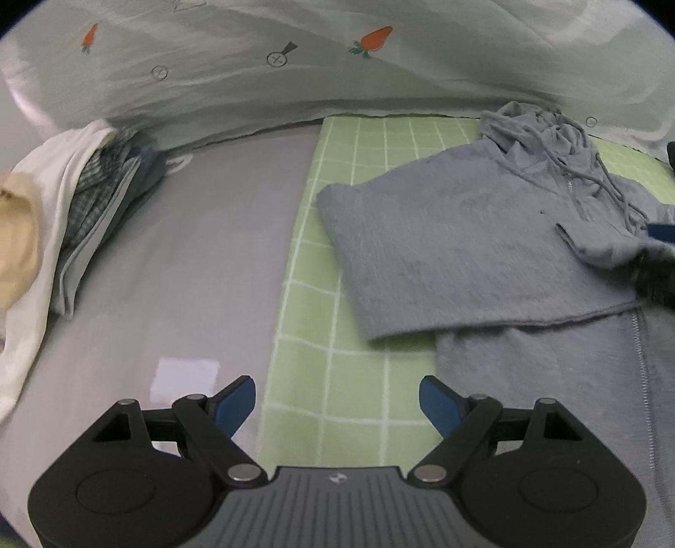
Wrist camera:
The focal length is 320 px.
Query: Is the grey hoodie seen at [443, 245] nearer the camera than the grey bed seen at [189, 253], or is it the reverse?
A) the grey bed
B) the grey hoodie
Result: B) the grey hoodie
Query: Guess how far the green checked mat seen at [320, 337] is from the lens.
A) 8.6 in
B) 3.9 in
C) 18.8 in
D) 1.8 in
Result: A) 8.6 in
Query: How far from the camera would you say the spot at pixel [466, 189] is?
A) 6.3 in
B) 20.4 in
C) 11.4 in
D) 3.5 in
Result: C) 11.4 in
